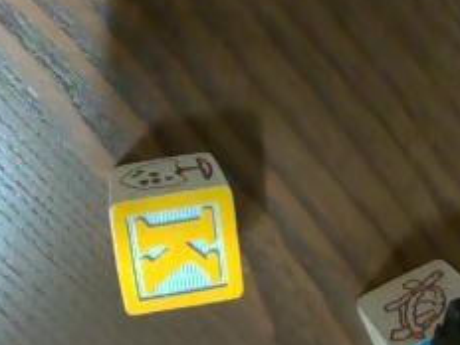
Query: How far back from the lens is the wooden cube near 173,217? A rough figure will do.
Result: 15 centimetres
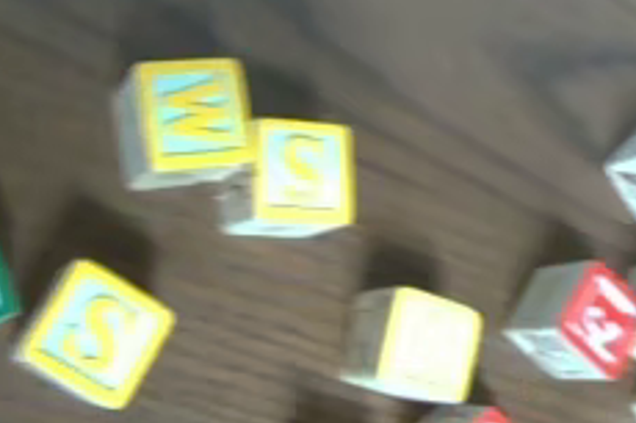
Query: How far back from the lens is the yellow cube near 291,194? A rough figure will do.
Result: 26 centimetres
